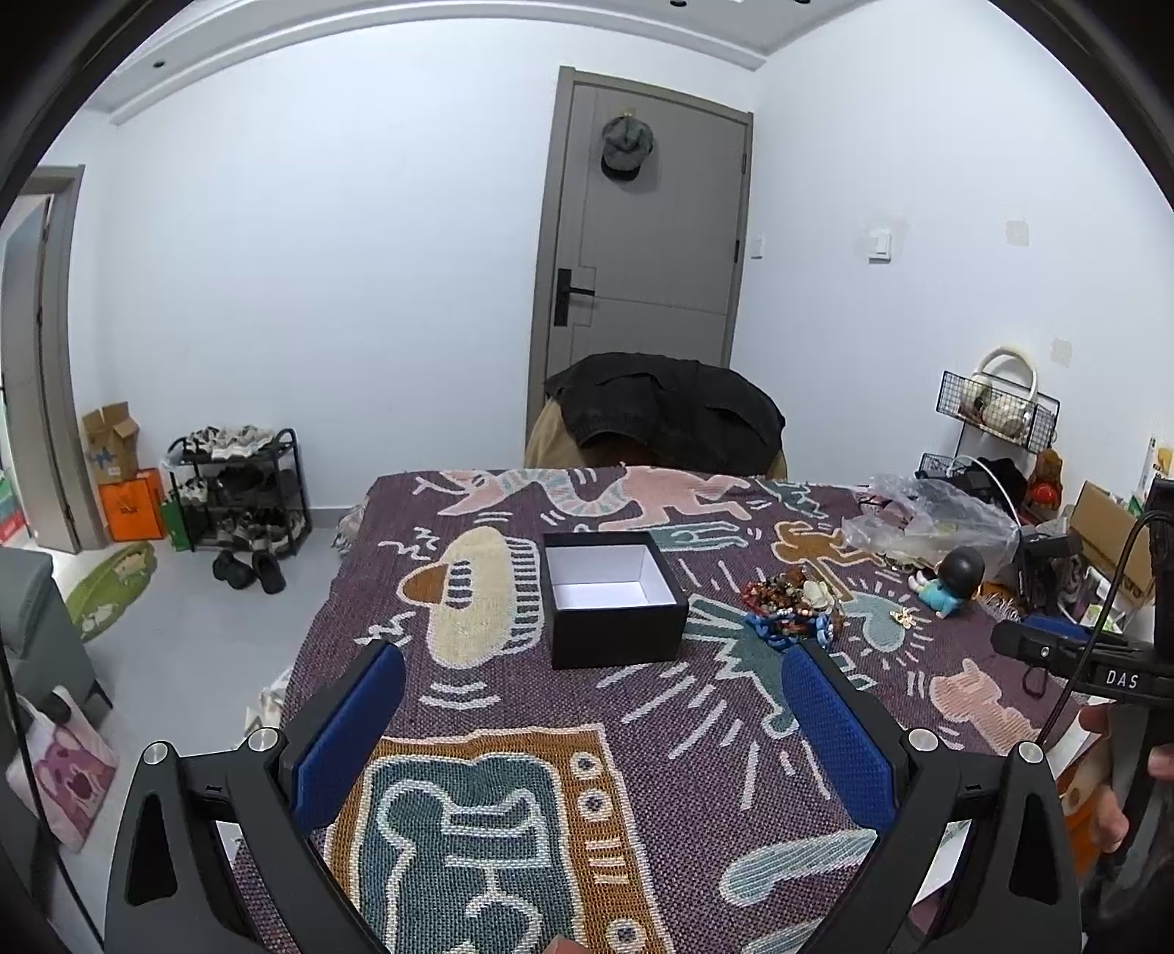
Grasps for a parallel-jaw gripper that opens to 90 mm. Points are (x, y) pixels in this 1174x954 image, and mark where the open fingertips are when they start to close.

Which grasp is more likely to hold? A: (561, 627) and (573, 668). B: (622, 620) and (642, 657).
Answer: B

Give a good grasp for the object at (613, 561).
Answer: [[522, 600], [566, 598]]

